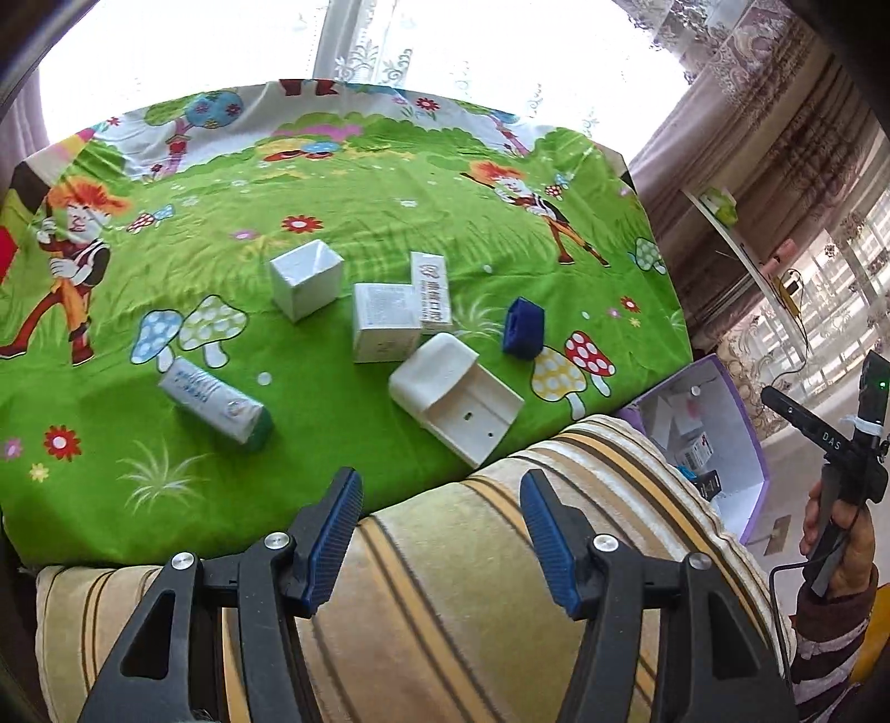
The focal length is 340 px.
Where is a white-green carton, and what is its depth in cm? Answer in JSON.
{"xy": [214, 404], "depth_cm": 16.1}
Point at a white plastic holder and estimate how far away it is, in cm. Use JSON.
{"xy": [456, 392], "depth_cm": 24.0}
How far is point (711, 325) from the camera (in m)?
1.31
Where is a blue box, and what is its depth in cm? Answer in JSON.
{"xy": [523, 328], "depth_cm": 26.9}
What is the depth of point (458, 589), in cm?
12.6
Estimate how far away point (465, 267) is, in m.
0.32
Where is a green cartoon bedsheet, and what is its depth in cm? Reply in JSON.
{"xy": [345, 184], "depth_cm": 34.1}
